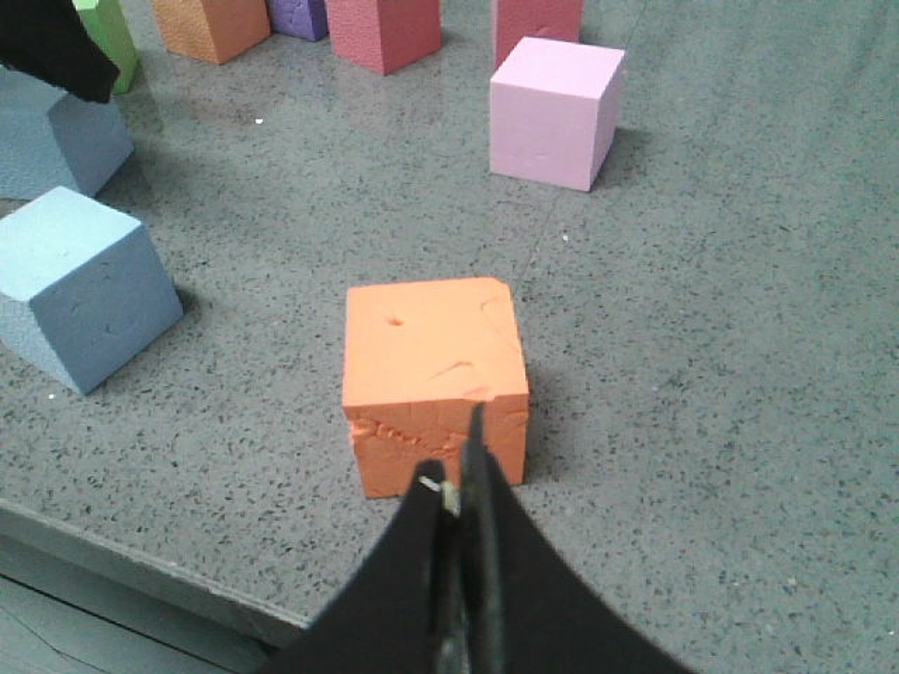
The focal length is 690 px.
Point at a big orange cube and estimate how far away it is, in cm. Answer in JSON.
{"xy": [434, 382], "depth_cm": 23.5}
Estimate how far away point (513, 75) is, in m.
0.385
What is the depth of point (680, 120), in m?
0.462
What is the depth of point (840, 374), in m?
0.307
